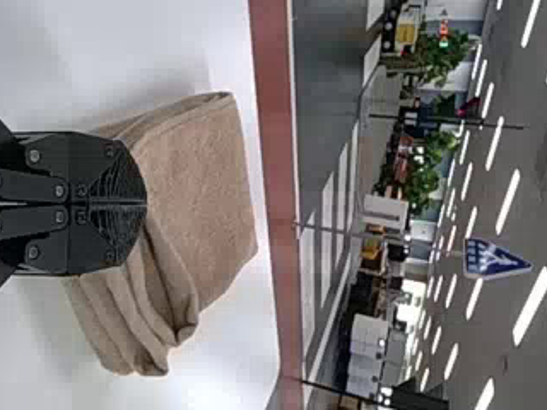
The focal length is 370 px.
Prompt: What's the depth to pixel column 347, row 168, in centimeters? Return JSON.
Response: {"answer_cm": 624}

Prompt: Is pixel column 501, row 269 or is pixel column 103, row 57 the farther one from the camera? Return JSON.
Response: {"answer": "pixel column 501, row 269"}

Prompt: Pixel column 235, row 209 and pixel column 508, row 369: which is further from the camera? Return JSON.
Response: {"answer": "pixel column 508, row 369"}

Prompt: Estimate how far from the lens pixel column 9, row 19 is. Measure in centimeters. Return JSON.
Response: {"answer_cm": 21}

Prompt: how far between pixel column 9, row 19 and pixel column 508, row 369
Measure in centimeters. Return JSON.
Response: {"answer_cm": 643}

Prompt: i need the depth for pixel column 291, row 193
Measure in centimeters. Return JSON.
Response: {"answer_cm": 351}

